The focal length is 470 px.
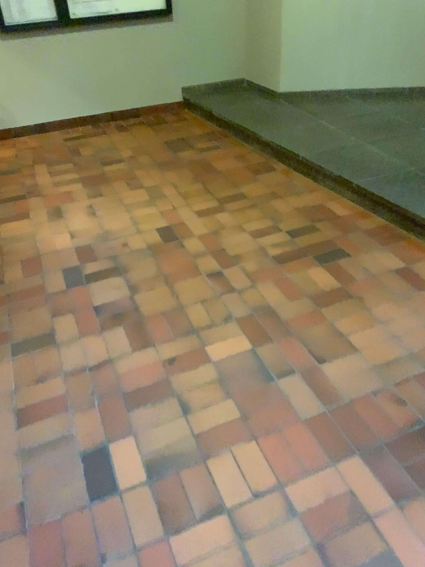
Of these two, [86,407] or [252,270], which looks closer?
[86,407]

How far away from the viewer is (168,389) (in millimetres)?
1928

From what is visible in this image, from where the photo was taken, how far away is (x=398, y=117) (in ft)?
13.0

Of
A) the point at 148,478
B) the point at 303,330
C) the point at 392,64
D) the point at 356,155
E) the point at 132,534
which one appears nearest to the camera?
the point at 132,534

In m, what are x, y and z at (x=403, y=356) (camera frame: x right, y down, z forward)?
(0.82, 0.34, 2.00)

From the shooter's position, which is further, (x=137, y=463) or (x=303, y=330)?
(x=303, y=330)

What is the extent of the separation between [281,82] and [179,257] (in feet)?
8.54

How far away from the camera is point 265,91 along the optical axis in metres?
4.68

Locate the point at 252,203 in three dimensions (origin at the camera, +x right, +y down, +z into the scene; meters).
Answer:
(0.28, -0.50, 3.18)

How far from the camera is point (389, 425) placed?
5.71 ft

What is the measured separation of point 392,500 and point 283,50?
12.8 ft

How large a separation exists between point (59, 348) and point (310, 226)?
164 centimetres

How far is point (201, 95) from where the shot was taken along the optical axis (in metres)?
4.73

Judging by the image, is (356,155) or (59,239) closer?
(59,239)

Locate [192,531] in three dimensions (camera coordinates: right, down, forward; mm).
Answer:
(-59, 793, 1467)

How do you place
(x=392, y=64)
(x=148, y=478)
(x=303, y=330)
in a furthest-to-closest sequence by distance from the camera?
(x=392, y=64) → (x=303, y=330) → (x=148, y=478)

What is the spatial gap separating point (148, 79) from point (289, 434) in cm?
391

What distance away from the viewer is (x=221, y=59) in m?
4.82

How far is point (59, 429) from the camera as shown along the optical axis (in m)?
1.80

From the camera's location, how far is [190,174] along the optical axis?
11.8ft

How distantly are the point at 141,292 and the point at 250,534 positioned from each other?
1322 mm

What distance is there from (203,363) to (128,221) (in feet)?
4.46

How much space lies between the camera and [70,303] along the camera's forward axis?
7.91 feet
